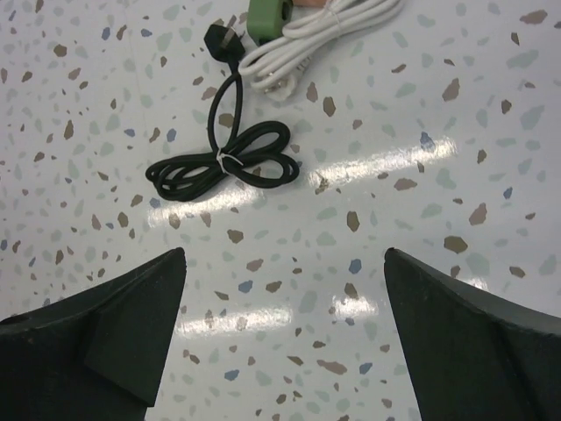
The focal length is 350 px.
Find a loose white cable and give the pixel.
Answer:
(315, 34)

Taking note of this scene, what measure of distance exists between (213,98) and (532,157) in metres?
0.322

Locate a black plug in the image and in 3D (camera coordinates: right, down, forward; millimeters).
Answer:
(219,39), at (-68, -175, 341)

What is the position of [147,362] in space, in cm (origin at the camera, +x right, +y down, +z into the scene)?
(-4.5, 4.7, 11.1)

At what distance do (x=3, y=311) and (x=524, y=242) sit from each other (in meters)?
0.637

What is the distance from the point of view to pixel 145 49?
40.3 centimetres

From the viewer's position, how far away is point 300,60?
320 mm

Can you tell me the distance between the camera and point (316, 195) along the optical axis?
357 mm

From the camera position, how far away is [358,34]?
34.2 cm

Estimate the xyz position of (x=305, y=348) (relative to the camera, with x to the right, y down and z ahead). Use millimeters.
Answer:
(19, 140, 364)

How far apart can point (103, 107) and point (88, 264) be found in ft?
0.644

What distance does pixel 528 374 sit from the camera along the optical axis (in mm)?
61

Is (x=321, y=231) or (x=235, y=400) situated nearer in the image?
(x=321, y=231)

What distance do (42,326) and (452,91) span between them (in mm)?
355

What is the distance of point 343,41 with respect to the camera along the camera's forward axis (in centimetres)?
34.6

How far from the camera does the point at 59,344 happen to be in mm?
68

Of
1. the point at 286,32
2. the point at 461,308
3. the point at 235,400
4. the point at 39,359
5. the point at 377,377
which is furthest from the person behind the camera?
the point at 235,400

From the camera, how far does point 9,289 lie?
0.465 meters

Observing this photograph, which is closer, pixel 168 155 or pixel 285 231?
pixel 285 231
